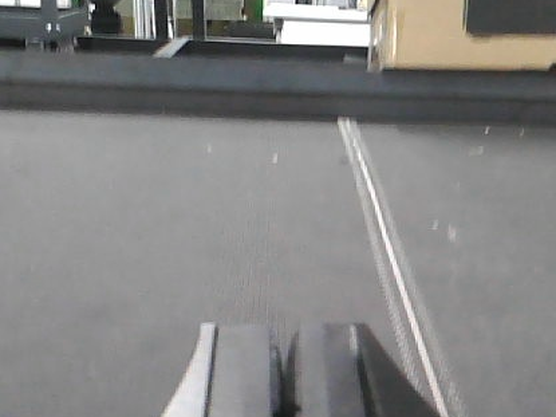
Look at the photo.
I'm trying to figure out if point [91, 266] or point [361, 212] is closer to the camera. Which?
point [91, 266]
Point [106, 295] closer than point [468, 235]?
Yes
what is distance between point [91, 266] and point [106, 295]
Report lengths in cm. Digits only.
5.4
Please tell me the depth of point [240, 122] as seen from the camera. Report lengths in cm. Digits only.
97.4
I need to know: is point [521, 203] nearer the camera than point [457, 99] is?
Yes
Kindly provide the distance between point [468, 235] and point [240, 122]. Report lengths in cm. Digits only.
44.5
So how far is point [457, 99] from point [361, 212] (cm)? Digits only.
39.0
